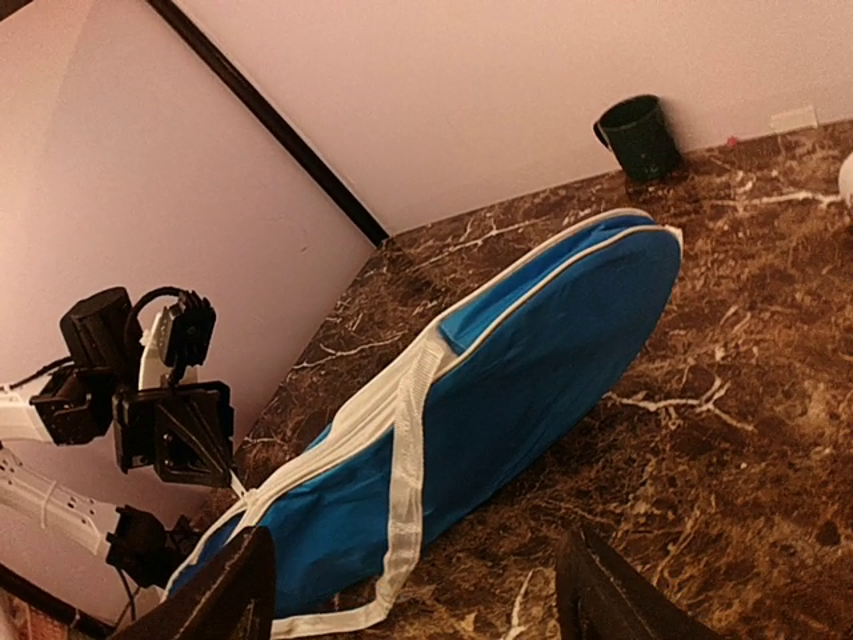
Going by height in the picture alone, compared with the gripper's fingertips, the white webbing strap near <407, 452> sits higher.
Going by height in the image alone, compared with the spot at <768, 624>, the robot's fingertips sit higher.
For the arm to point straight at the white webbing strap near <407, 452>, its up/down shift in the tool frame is 6 centimeters down.
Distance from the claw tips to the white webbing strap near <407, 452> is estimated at 11 centimeters.
